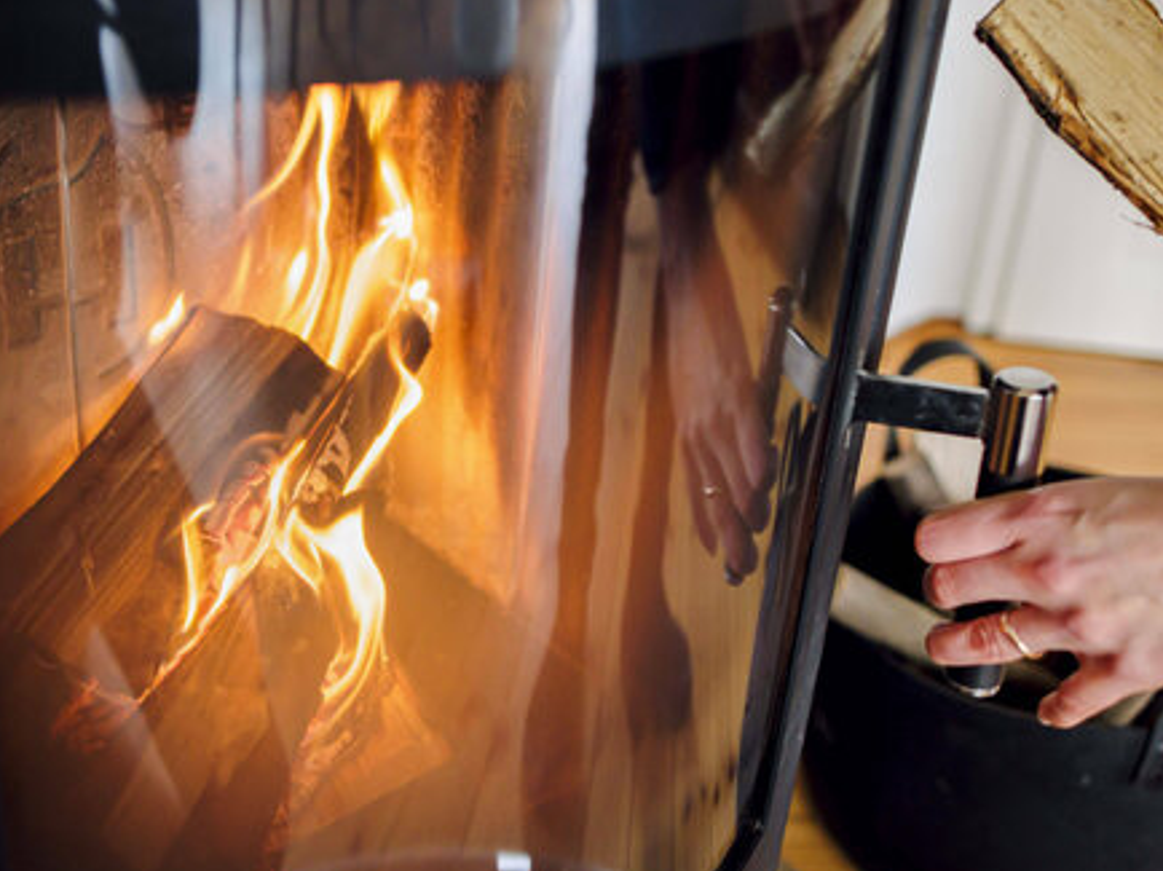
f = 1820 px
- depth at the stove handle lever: 83 centimetres
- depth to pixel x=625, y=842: 83 centimetres
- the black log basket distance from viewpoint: 111 centimetres
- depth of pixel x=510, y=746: 80 centimetres
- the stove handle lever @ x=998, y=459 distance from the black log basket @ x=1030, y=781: 36 centimetres
